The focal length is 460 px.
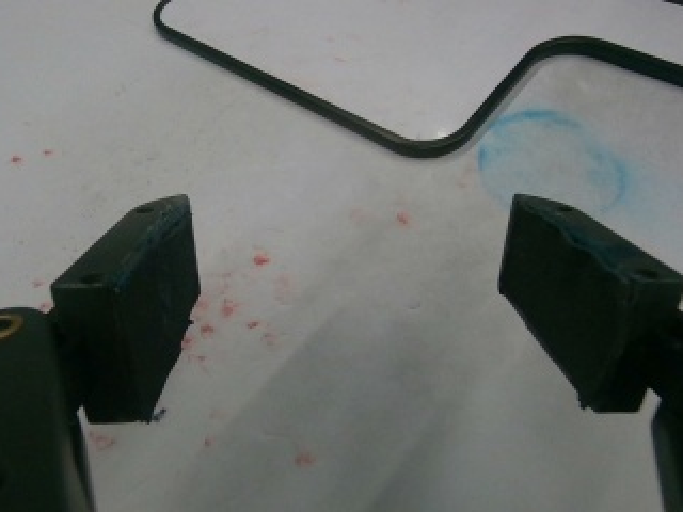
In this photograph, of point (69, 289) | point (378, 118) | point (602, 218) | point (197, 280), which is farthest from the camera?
point (378, 118)

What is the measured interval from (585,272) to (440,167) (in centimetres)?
8.1

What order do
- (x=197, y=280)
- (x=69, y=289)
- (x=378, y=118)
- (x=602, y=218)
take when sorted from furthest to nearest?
1. (x=378, y=118)
2. (x=602, y=218)
3. (x=197, y=280)
4. (x=69, y=289)

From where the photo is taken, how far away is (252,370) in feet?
0.402

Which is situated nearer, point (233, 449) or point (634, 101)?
point (233, 449)

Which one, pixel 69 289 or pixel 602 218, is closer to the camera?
pixel 69 289

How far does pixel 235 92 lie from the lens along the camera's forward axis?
180 mm

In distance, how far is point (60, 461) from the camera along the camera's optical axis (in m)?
0.049

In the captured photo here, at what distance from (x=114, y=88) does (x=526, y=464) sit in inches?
7.75

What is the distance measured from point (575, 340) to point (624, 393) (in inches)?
0.44

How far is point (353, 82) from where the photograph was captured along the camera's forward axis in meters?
0.174

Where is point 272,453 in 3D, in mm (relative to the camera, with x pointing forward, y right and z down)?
(111, -17, 48)

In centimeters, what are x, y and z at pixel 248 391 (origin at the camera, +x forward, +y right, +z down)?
(12.0, -2.4, 3.5)

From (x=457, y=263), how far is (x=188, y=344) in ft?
0.262

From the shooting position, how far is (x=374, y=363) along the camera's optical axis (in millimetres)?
122

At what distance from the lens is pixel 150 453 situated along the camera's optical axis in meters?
0.113

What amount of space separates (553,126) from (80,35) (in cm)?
21.0

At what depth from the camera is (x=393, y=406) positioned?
11.6 cm

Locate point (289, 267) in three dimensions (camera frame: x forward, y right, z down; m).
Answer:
(0.138, -0.016, 0.003)

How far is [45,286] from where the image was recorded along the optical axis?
0.458ft

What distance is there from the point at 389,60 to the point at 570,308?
0.423 ft

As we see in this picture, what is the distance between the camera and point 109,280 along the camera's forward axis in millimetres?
70

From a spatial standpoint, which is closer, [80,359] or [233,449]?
[80,359]
